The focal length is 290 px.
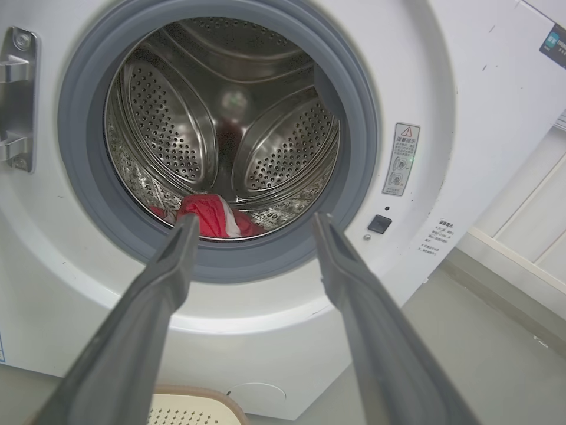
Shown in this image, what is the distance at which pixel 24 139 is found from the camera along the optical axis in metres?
0.270

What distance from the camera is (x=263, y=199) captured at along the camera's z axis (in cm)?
76.9

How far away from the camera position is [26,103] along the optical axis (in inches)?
10.13

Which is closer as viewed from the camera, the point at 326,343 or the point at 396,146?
the point at 396,146

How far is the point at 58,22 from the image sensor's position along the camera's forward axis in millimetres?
232

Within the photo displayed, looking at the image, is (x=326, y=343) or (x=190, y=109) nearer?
(x=326, y=343)

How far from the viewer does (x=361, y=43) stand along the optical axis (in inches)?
10.46

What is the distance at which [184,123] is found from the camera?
662 millimetres

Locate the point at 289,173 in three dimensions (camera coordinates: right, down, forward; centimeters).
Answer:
(1.5, -10.1, 75.3)

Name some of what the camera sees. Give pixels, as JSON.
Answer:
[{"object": "white railing", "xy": [565, 236]}]

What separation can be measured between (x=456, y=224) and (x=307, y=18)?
0.285 m

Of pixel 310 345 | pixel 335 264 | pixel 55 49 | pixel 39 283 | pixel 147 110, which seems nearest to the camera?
pixel 335 264

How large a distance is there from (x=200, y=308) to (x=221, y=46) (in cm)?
51.4

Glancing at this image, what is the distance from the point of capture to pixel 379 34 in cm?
26.2

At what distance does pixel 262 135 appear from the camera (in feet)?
2.291

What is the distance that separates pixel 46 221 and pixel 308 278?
34.3cm

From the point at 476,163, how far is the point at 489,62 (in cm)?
10.0

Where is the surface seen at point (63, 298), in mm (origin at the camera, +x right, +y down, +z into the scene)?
(-295, 117, 365)
